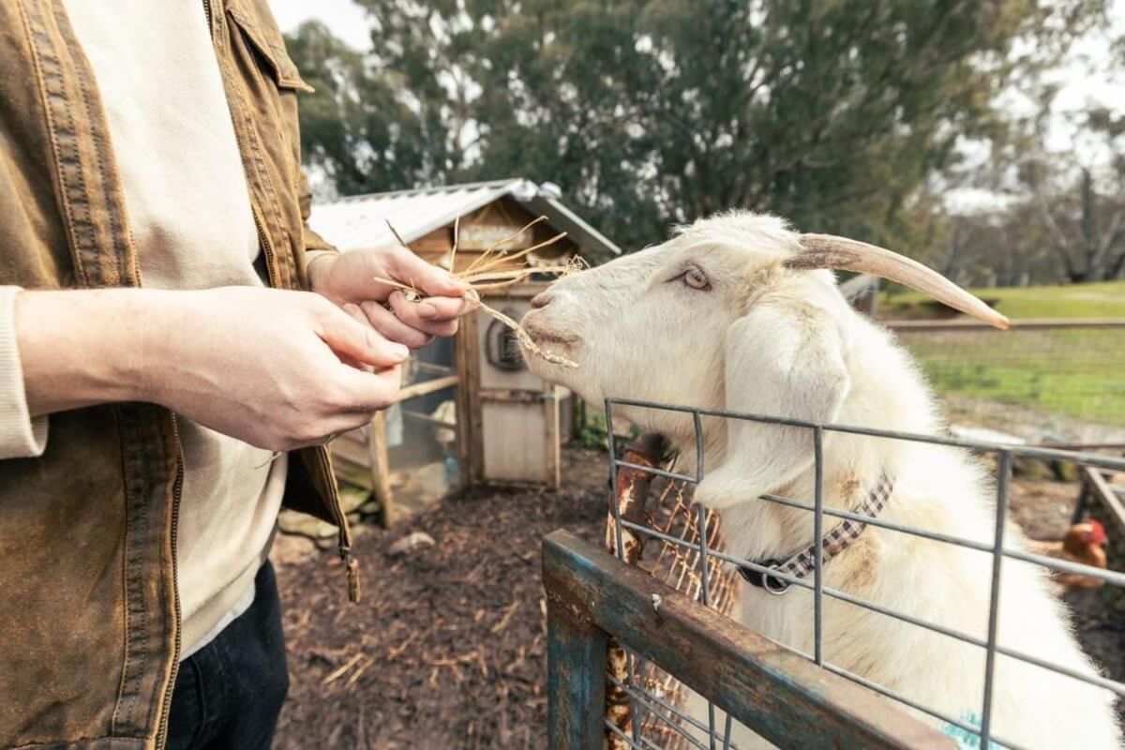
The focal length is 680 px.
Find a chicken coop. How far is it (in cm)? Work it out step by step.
Position in the image: (472, 367)
Edges: (435, 500), (479, 182)
Size in the image = sqrt((479 - 435)^2 + (500 - 182)^2) = 321 px
Actual size: about 165.0 cm
Depth = focal length * actual size / size in the image = 680 * 165.0 / 321 = 349.5 cm
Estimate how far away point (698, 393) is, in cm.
118.7
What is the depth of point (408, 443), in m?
3.41
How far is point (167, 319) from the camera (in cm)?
76.0
